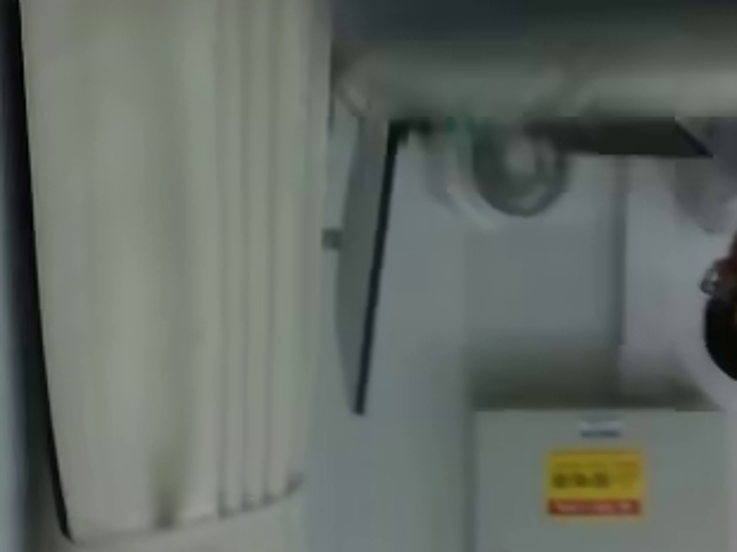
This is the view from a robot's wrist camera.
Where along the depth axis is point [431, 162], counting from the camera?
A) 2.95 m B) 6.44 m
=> A
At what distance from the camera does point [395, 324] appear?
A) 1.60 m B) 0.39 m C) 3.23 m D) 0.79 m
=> C
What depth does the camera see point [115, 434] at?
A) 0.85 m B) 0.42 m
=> A
